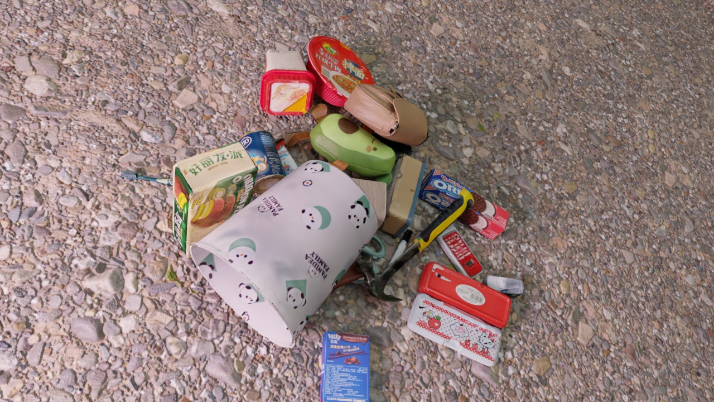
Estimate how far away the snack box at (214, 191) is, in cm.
86.8
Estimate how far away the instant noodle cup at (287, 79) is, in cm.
113.8
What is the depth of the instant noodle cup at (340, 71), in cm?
119.5
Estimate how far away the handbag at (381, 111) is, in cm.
111.5
